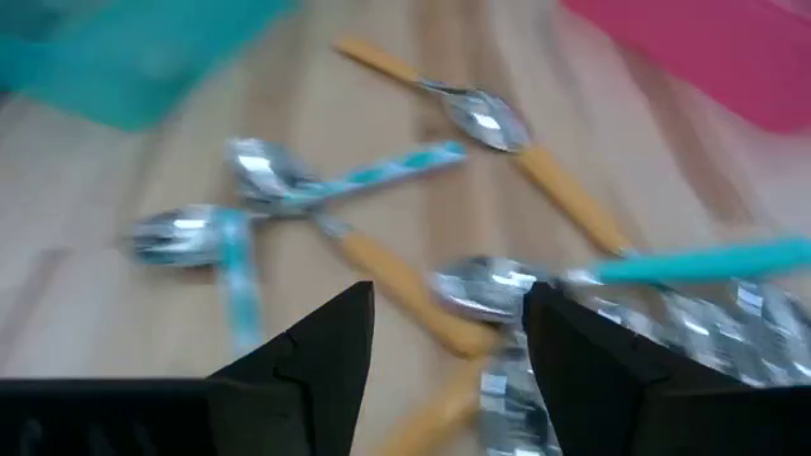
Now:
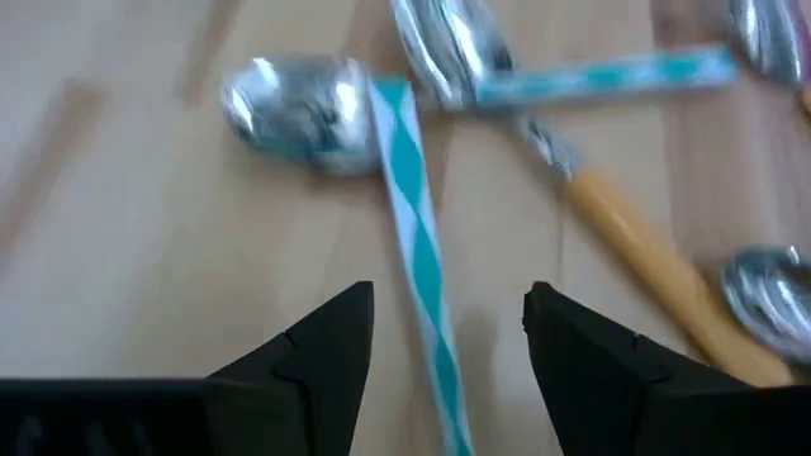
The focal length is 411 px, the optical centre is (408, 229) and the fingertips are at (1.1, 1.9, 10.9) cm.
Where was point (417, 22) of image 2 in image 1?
[246, 167]
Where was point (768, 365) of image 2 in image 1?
[468, 327]
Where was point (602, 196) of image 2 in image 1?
[363, 250]
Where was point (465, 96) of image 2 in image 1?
[275, 206]
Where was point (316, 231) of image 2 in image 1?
[186, 306]
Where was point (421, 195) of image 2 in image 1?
[251, 272]
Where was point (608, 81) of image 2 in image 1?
[371, 177]
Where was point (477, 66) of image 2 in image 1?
[282, 186]
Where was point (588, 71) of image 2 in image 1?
[357, 173]
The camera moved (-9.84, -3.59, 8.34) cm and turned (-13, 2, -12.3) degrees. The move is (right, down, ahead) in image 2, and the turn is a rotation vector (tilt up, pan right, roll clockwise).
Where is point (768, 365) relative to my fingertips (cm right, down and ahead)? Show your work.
In image 1: (468, 327)
Lens distortion: small
With the camera's turn undone = (468, 327) rotated by (13, -2, 12.3) degrees = (440, 241)
Shift in x = 440 − 768 = -328 px
Pixels from centre = 440 − 408 = 32 px
Depth = (focal length × move right − pixels from centre × move ahead) / shift = (411 × (-9.84) − 32 × 8.34) / (-328) = (-4044.24 − 266.88) / (-328) = -4311.12 / (-328) = 13.1 cm
Right of the camera = (x − centre x) × depth / focal length = (768 − 408) × 13.1 / 411 = 11.5 cm
Down from the camera = (y − centre y) × depth / focal length = (365 − 229) × 13.1 / 411 = 4.3 cm
Offset = (right, down, depth) − fingertips = (11.5, 4.3, 13.1) − (1.1, 1.9, 10.9) = (10.4, 2.4, 2.2) cm
Between the fingers? no
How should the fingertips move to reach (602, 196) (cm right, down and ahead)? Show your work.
In image 1: (363, 250)
Lens distortion: small
With the camera's turn undone = (363, 250) rotated by (13, -2, 12.3) degrees = (354, 145)
Shift in x = 354 − 602 = -248 px
Pixels from centre = 354 − 408 = -54 px
Depth = (focal length × move right − pixels from centre × move ahead) / shift = (411 × (-9.84) − (-54) × 8.34) / (-248) = (-4044.24 − (-450.36)) / (-248) = -3593.88 / (-248) = 14.5 cm
Right of the camera = (x − centre x) × depth / focal length = (602 − 408) × 14.5 / 411 = 6.8 cm
Down from the camera = (y − centre y) × depth / focal length = (196 − 229) × 14.5 / 411 = -1.2 cm
Offset = (right, down, depth) − fingertips = (6.8, -1.2, 14.5) − (1.1, 1.9, 10.9) = (5.7, -3.1, 3.6) cm
Between the fingers? no
